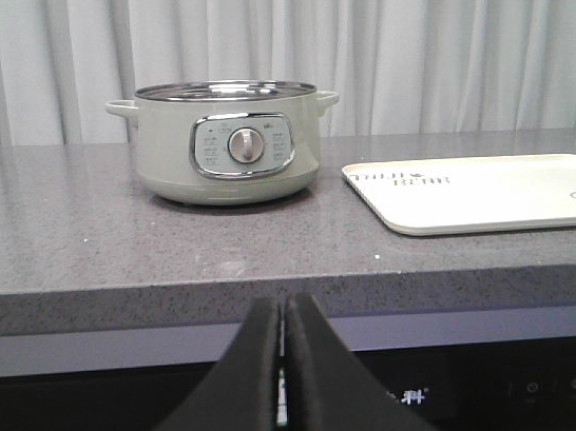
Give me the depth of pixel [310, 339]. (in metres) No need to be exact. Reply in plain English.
It's 0.09 m away.

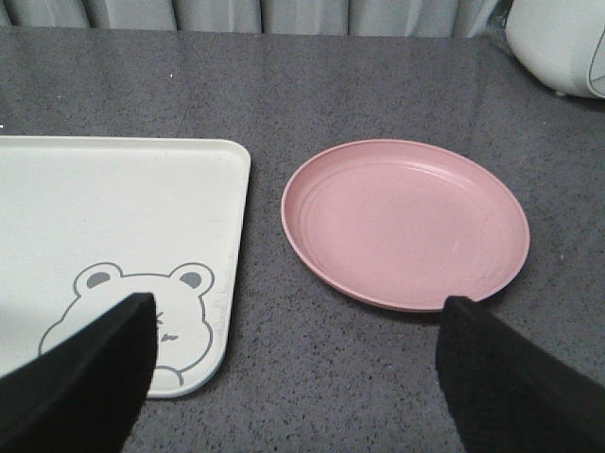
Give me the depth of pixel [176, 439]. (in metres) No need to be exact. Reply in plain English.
It's 0.28 m away.

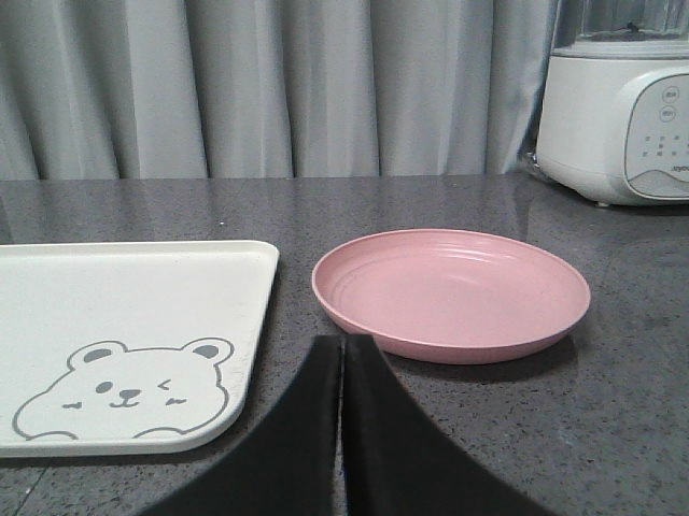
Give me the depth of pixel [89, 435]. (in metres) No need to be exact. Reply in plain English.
It's 0.28 m away.

